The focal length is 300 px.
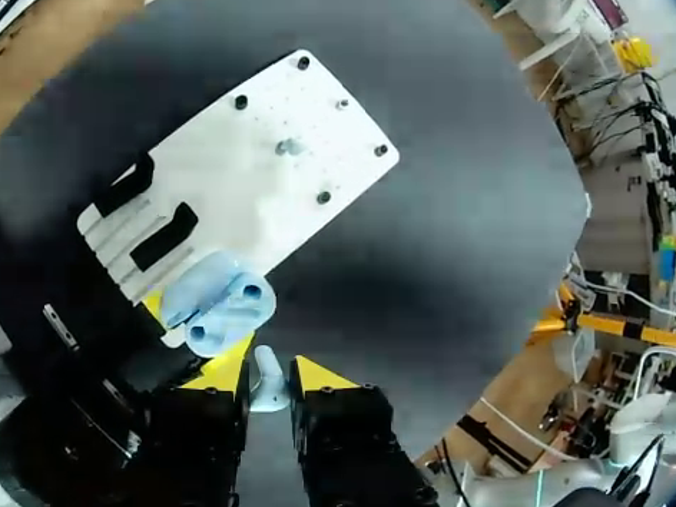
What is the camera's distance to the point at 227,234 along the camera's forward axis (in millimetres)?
254

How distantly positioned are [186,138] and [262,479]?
14.92 inches

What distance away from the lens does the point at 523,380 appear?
1395 millimetres

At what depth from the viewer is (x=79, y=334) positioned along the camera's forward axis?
8.38 inches

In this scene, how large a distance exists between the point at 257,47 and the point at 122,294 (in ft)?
0.960

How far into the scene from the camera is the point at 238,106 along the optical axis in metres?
0.250

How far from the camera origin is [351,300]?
0.297 metres

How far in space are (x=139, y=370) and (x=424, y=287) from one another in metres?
0.309

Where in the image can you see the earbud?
(265,380)

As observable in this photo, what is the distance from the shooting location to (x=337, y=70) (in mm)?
292

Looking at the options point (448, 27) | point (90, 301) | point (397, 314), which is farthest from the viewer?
point (448, 27)

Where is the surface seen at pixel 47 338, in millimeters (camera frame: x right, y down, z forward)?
(-297, 94, 199)

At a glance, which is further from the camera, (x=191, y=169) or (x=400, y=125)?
(x=400, y=125)

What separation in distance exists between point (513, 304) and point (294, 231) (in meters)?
0.324

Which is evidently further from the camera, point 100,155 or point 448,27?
point 448,27

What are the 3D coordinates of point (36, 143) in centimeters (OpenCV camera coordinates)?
(-31.9, -12.5, 18.9)

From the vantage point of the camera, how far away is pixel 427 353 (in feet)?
1.081

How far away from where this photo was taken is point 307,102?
27.6 centimetres
